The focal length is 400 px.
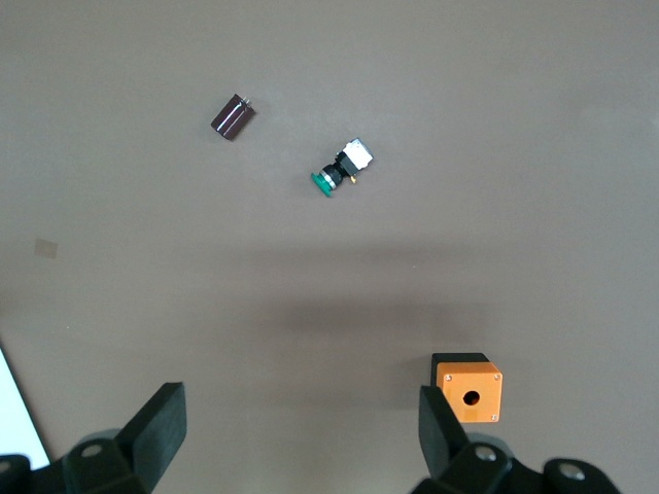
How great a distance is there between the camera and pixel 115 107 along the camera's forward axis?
0.514 m

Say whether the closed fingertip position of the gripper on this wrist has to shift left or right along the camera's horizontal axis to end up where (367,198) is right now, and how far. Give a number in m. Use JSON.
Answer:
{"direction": "right", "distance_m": 0.058}

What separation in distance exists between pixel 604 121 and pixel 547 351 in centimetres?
32.5

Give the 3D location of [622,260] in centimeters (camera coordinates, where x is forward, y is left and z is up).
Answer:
(55.3, -40.7, -1.7)

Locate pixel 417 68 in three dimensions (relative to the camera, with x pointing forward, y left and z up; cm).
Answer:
(50.7, -10.9, 23.1)

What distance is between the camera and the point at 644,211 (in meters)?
0.541

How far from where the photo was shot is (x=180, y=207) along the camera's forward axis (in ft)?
1.762

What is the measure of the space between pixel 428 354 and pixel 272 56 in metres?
0.459

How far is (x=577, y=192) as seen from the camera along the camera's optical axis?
53.6 centimetres

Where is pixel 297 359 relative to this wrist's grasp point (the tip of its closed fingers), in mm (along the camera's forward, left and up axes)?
(413, 40, -101)

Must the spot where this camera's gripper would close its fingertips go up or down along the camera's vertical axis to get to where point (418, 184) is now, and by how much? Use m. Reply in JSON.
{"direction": "up", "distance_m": 0.145}

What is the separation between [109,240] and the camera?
54.5 cm

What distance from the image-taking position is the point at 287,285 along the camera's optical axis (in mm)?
557

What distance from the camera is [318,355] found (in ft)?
1.889

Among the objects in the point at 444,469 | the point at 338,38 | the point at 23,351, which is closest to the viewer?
the point at 444,469

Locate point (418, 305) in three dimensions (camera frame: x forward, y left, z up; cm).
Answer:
(56.3, -12.2, -8.0)

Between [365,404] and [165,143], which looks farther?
[365,404]

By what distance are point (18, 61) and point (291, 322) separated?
490 millimetres

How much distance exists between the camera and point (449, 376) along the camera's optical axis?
533mm

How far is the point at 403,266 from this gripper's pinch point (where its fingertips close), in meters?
0.406

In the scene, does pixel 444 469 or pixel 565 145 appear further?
pixel 565 145

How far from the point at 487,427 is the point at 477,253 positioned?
27.0 cm

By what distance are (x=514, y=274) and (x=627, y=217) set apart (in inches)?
6.73

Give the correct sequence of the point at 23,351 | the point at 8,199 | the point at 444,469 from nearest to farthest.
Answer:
the point at 444,469
the point at 8,199
the point at 23,351

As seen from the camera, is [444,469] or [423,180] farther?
[423,180]

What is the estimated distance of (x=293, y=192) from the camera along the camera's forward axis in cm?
53.4

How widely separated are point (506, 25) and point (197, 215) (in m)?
0.469
